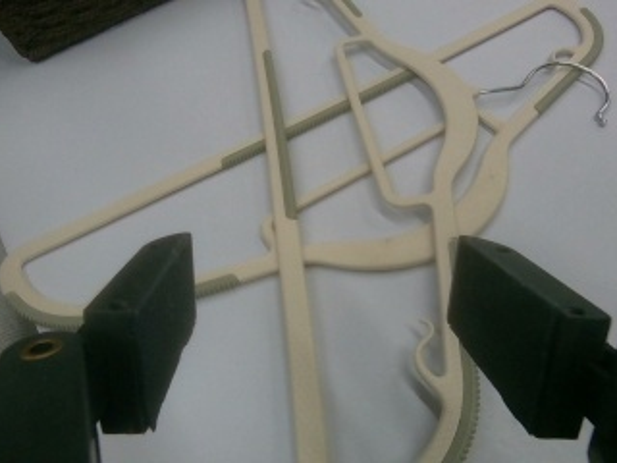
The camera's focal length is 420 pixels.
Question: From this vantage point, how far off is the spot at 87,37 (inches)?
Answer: 13.4 in or so.

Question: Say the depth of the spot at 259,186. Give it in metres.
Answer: About 0.240 m.

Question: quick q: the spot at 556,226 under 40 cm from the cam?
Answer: yes

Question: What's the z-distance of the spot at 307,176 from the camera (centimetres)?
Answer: About 24.2 cm.

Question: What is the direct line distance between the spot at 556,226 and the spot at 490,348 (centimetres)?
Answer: Just about 15.5 cm.

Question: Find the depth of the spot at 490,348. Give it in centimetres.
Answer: That's 8.8 cm.

